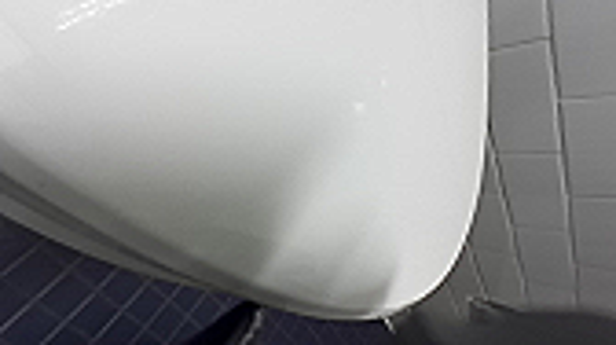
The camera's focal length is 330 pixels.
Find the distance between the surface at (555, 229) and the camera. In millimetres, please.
Approximately 510 mm.

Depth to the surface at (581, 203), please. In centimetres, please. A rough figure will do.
Approximately 46 cm.

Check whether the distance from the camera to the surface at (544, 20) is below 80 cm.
Yep.

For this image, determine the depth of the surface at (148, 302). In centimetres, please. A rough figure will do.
Approximately 53 cm.

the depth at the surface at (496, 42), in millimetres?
Approximately 390 mm.

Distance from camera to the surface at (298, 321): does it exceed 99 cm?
Nope.

